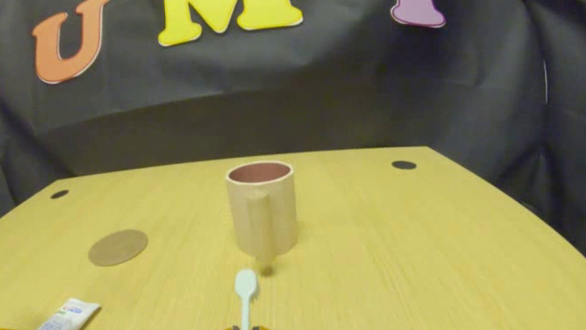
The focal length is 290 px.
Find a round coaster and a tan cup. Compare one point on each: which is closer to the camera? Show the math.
Round coaster: at (115, 250), depth ≈ 37.1 cm
Tan cup: at (261, 207), depth ≈ 27.6 cm
Compare the depths: 27.6 < 37.1
Answer: tan cup
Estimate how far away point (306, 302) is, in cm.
25.6
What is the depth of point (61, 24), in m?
0.547
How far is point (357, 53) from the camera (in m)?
0.535
